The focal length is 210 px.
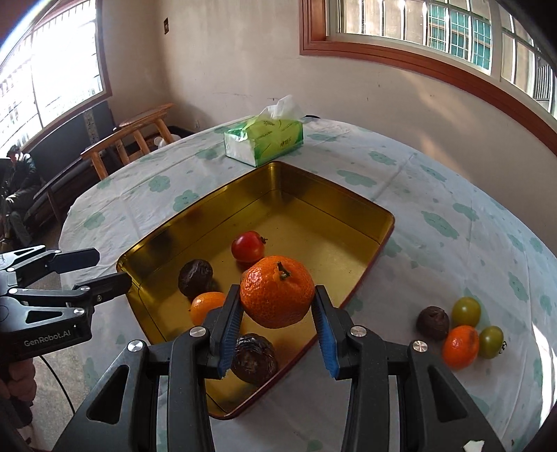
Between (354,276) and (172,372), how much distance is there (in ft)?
0.626

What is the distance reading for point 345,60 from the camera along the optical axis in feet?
1.857

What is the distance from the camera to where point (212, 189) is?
1.054 feet

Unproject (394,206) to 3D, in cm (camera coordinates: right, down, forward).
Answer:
(17.6, -4.5, 28.2)

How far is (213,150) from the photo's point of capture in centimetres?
42.3

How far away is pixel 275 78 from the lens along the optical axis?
33.52 inches

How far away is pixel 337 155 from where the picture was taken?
1.284 ft

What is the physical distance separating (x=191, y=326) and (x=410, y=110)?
80.0 cm

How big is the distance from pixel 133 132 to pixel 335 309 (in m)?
0.949

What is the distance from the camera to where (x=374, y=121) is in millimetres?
643

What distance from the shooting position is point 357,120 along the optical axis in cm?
69.5

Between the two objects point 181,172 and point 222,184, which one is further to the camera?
point 181,172

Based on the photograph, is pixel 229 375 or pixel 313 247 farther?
pixel 313 247

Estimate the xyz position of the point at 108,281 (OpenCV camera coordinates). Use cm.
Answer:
(-12.6, 3.4, 12.1)

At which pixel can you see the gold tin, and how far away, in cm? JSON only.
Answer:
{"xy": [379, 222], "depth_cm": 21.4}

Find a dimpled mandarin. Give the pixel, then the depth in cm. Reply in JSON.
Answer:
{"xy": [277, 291], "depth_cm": 9.8}

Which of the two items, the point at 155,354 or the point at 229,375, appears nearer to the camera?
the point at 155,354

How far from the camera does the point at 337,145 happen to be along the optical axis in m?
0.424

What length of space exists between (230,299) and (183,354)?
42mm
